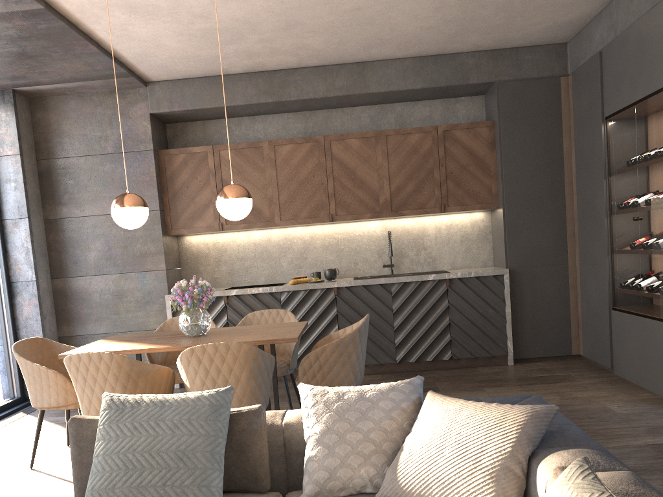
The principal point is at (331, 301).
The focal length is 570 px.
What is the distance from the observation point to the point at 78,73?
508cm

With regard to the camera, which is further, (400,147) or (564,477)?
(400,147)

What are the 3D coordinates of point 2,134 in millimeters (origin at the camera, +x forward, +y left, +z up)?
(5389, 3103, 1571)

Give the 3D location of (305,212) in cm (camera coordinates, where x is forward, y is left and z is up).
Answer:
(582, 26, 90)

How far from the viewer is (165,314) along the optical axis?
5.83 metres

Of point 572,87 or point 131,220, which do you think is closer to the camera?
point 131,220

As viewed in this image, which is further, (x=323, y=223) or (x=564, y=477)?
(x=323, y=223)

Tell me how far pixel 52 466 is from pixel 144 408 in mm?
2091

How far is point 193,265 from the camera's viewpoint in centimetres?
626

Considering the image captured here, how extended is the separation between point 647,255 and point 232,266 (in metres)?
3.96

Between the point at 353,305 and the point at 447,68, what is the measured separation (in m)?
2.46

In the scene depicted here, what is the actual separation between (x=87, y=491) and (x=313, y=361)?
67.0 inches

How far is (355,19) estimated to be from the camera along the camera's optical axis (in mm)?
4485

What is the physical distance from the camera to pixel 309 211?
5.82 metres

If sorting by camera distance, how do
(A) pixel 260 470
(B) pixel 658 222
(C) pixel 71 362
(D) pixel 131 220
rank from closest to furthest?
(A) pixel 260 470, (C) pixel 71 362, (D) pixel 131 220, (B) pixel 658 222

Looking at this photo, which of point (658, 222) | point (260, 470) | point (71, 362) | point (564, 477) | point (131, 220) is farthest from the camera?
point (658, 222)

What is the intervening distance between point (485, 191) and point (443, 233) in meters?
0.65

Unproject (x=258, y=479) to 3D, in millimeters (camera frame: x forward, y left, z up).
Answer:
(2201, 283, -689)

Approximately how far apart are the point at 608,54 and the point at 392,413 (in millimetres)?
4026

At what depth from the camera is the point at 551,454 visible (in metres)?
1.76

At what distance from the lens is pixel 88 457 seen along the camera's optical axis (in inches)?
87.3

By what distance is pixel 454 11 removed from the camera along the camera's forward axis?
449 centimetres

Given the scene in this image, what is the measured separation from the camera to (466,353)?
5.65 metres
